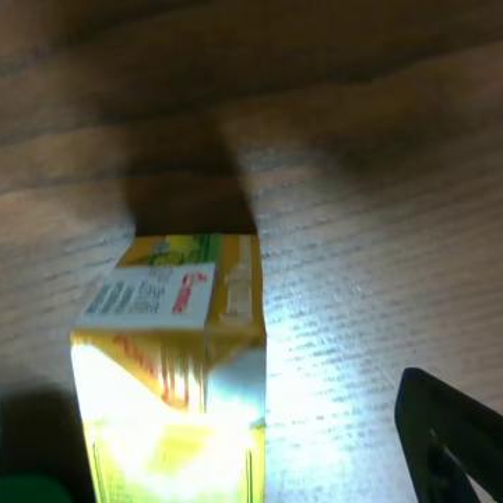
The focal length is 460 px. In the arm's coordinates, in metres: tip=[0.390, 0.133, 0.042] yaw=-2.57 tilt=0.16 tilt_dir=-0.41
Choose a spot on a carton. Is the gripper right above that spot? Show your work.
Carton: at (169, 337)
Where the gripper would land: (187, 415)
Error right in the picture: about -0.002 m
Error up in the picture: about 0.020 m
Picture right, in the arm's axes = (cos(yaw), sin(yaw)) = (cos(-2.57), sin(-2.57)) = (-0.841, -0.541)
Picture up, in the arm's axes = (-sin(yaw), cos(yaw)) = (0.541, -0.841)
Move = error right * picture right + error up * picture up = -0.002 * (-0.841, -0.541) + 0.020 * (0.541, -0.841) = (0.013, -0.016) m
Target = tip + move = (0.390, 0.133) + (0.013, -0.016) = (0.403, 0.117) m
Distance to move = sqrt(0.013^2 + (-0.016)^2) = 0.021 m
Lined up (within 0.02 m)? 0.021 >= 0.02, so no
